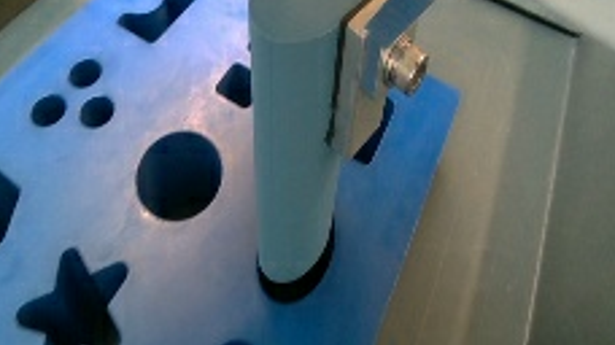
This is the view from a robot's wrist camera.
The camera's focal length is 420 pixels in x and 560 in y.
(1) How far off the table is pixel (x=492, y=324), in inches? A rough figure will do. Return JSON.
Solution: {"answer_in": 0}
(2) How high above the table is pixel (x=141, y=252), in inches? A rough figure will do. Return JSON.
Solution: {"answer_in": 2}
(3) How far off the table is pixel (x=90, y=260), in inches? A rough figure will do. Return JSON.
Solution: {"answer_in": 2}
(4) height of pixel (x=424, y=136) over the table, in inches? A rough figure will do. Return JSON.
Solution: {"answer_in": 2}
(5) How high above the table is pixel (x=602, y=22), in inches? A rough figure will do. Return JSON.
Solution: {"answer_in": 7}
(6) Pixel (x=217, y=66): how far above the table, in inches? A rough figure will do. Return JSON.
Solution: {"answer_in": 2}
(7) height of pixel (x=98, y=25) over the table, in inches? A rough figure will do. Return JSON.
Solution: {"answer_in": 2}
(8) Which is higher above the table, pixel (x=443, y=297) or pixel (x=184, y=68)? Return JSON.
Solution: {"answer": "pixel (x=184, y=68)"}
